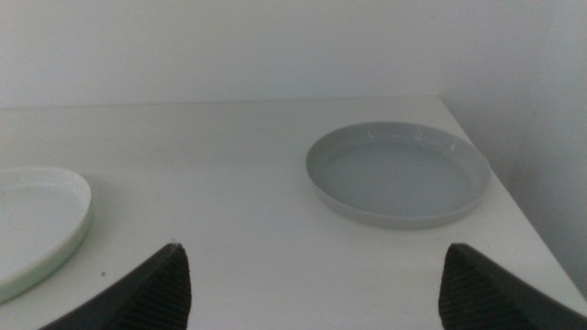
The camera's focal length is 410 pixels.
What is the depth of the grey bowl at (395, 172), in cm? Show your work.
Real span ~ 17.9 cm
Edge pixels: (308, 175), (491, 175)
Span in the image = 491 - 308 = 183 px
Distance = focal length * real span / span in the image = 410 * 17.9 / 183 = 40.1 cm
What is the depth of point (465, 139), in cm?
50.7
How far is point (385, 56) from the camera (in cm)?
59.2
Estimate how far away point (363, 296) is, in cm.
31.1
